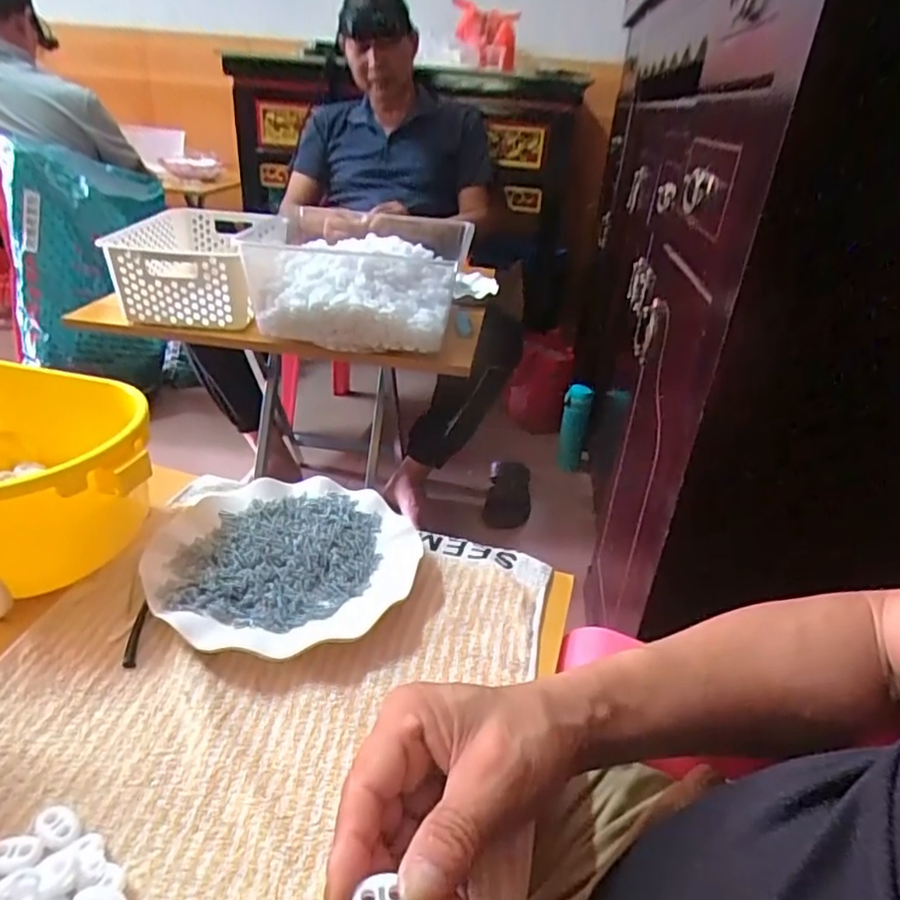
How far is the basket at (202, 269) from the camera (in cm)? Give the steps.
Opposite edges: (96, 244), (286, 223)
Real size ≈ 30.4 cm
Apparent size = √((286 - 96)² + (244 - 223)²) = 191 px
Focal length ≈ 620 px
Depth = focal length · real size / apparent size = 620 · 30.4 / 191 = 98.7 cm
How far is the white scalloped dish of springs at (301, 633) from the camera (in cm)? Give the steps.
Opposite edges: (147, 603), (416, 531)
Real size ≈ 21.0 cm
Apparent size = √((416 - 147)² + (603 - 531)²) = 278 px
Depth = focal length · real size / apparent size = 620 · 21.0 / 278 = 46.8 cm
